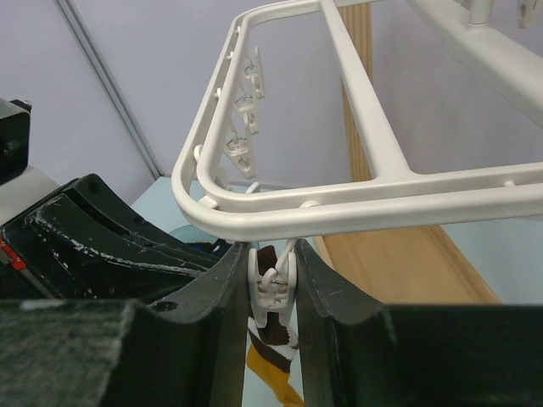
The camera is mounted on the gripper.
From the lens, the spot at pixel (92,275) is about 18.2 centimeters away.
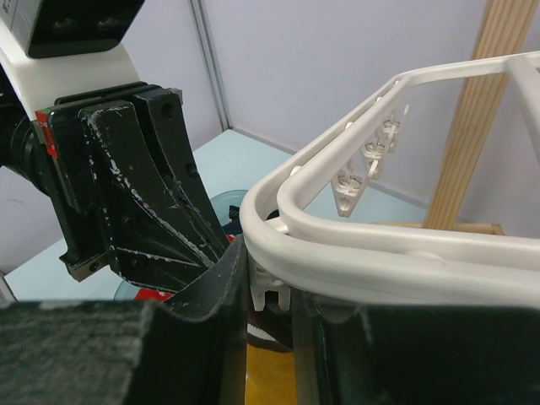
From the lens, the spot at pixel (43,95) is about 14.4 centimeters away.
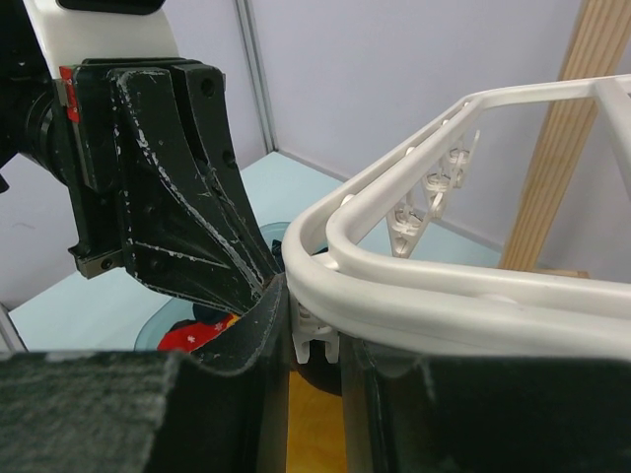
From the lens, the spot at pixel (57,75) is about 14.9 centimeters away.
